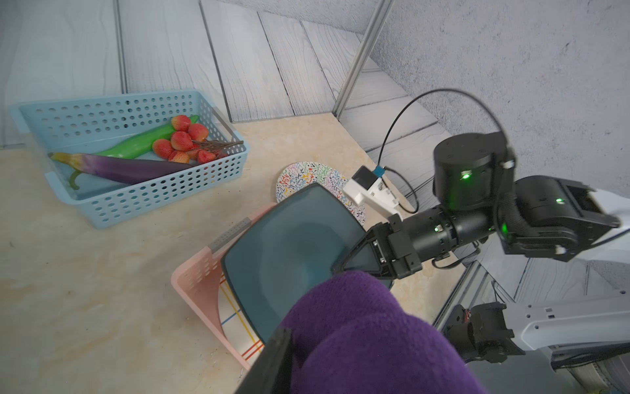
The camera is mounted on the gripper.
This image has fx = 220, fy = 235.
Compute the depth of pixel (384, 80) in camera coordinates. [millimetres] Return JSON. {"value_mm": 742}
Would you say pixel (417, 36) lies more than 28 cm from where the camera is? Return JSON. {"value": true}
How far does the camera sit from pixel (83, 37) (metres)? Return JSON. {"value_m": 0.352}
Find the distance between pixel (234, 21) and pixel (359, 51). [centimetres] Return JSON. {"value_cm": 42.6}
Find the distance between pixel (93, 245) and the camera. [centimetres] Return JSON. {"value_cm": 34.4}
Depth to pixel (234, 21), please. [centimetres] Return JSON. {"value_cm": 47.0}
